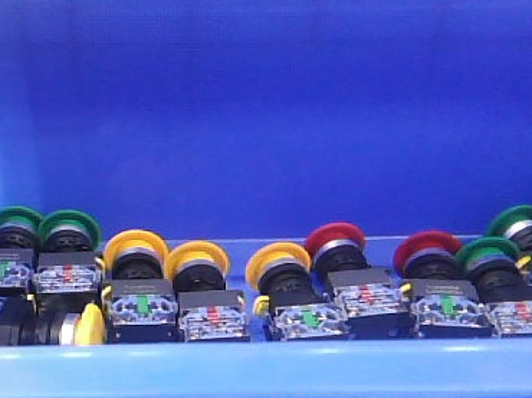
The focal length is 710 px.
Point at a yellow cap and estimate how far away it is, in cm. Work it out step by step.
Location: (134, 237)
Opposite edges: (104, 252), (164, 242)
Size in pixels = √((164 - 104)² + (252 - 242)²) = 61 px
Actual size ≈ 3.5 cm
Distance from the camera = focal length · actual size / size in pixels = 710 · 3.5 / 61 = 40.7 cm
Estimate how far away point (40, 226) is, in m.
0.42
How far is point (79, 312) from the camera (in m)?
0.37
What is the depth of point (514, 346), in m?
0.13
